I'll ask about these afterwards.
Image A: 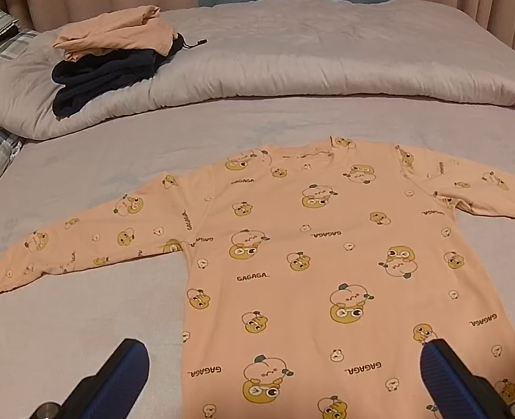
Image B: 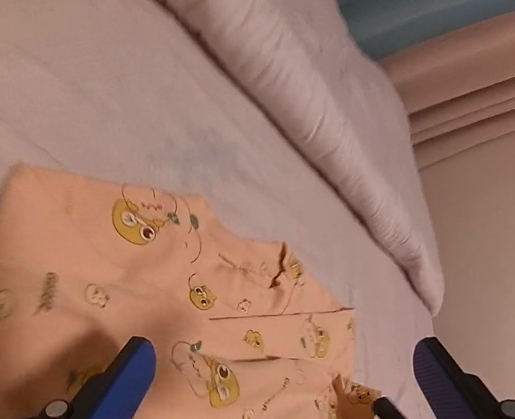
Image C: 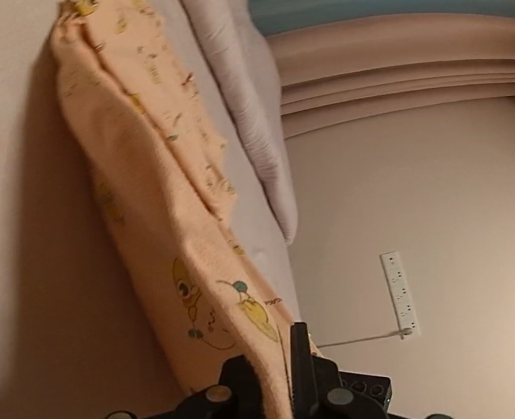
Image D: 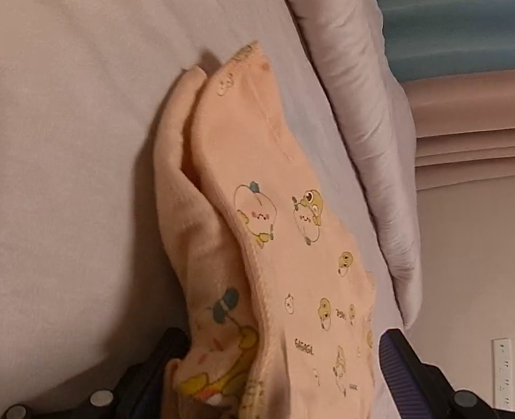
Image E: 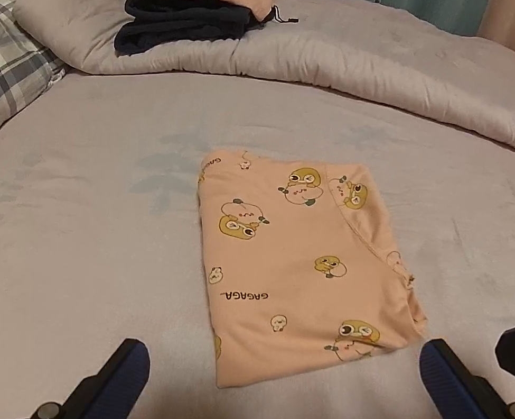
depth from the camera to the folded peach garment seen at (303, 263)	20.1 centimetres
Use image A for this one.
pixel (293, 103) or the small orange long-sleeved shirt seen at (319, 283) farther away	pixel (293, 103)
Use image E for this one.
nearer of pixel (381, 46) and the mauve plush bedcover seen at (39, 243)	the mauve plush bedcover seen at (39, 243)
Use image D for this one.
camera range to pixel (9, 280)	7.9 centimetres
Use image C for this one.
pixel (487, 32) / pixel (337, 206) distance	131.2 centimetres
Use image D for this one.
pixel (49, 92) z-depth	9.8 centimetres
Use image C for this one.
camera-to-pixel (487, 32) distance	123.4 centimetres
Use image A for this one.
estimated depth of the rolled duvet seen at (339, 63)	50.8 centimetres
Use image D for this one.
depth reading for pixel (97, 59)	11.8 centimetres
